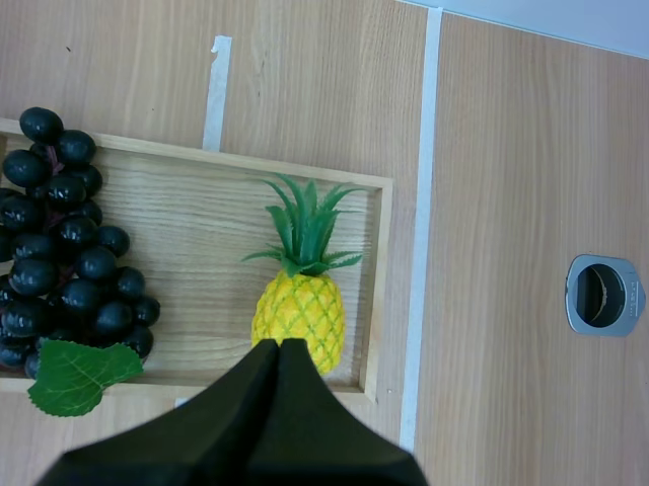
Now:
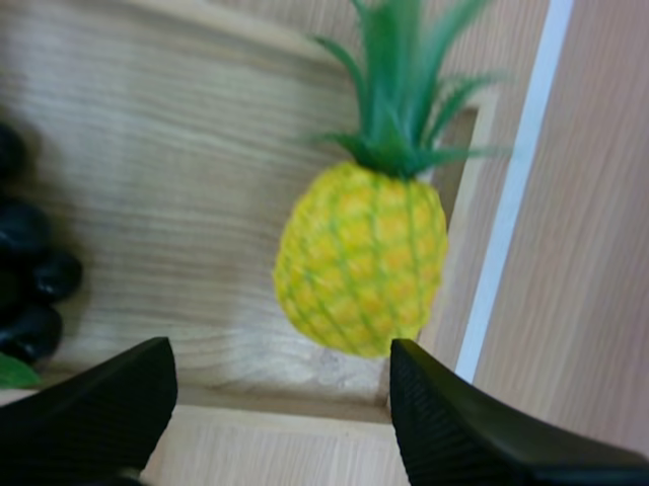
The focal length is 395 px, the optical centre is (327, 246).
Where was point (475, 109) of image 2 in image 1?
[381, 189]
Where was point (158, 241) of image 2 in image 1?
[202, 287]
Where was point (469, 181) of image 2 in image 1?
[384, 230]
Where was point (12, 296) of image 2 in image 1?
[130, 318]
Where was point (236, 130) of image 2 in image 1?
[244, 217]
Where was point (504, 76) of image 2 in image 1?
[401, 166]
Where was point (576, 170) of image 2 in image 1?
[460, 216]
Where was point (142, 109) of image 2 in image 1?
[190, 212]
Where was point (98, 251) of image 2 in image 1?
[167, 296]
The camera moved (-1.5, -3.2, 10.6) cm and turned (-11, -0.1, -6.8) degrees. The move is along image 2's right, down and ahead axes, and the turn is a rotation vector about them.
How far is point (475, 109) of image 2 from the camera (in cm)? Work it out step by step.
Match in image 1: (381, 189)
Lens distortion: small
Without the rotation = (381, 189) rotated by (11, 0.1, 6.8) degrees = (396, 116)
Parallax in x = 396 - 475 = -79 px
Pixels from centre = 396 - 327 = 69 px
Depth = (focal length · move right - pixels from centre · move ahead) / parallax = (395 · (-1.5) - 69 · 10.6) / (-79) = (-592.5 - 731.4) / (-79) = -1323.9 / (-79) = 16.8 cm
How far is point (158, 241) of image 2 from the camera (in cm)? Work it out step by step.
Match in image 1: (202, 287)
Lens distortion: small
Without the rotation = (202, 287) rotated by (11, 0.1, 6.8) degrees = (203, 196)
Parallax in x = 203 - 158 = 45 px
Pixels from centre = 203 - 327 = -124 px
Depth = (focal length · move right - pixels from centre · move ahead) / parallax = (395 · (-1.5) - (-124) · 10.6) / 45 = (-592.5 - (-1314.4)) / 45 = 721.9 / 45 = 16.0 cm
